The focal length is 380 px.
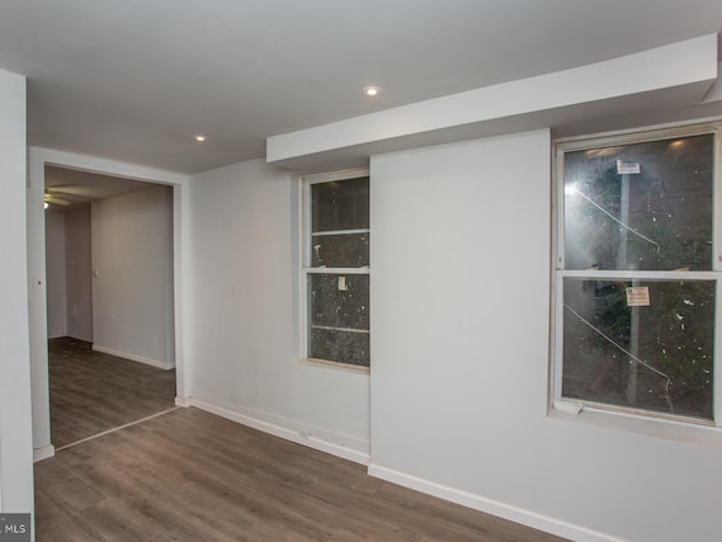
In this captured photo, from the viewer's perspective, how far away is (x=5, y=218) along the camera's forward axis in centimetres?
181

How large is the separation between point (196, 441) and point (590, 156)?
12.2 feet

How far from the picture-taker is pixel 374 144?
2.49 metres

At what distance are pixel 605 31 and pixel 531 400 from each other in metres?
1.88

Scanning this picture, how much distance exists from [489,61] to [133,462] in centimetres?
361

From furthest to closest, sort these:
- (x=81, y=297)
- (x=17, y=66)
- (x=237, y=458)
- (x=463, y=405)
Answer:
(x=81, y=297) > (x=237, y=458) > (x=463, y=405) > (x=17, y=66)

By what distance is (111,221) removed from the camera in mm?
6175

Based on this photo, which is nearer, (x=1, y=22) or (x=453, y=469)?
(x=1, y=22)

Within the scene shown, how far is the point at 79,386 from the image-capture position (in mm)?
4572

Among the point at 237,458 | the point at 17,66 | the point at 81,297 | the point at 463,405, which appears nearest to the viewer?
the point at 17,66

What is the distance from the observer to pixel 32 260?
3.03 m

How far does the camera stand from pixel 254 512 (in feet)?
7.70

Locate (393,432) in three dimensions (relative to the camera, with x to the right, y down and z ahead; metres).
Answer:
(0.23, 1.16, 2.71)

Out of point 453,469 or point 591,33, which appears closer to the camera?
point 591,33

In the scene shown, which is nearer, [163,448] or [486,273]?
[486,273]

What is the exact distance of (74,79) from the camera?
1915 millimetres

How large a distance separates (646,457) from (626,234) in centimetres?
122

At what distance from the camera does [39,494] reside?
97.1 inches

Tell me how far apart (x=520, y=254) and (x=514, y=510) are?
5.06ft

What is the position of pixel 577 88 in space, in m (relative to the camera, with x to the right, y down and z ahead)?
(1.05, -0.89, 1.87)

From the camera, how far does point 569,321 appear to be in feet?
7.93

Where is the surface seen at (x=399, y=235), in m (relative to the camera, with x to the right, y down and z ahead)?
(0.27, -0.25, 2.67)

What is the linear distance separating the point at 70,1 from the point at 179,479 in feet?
9.30
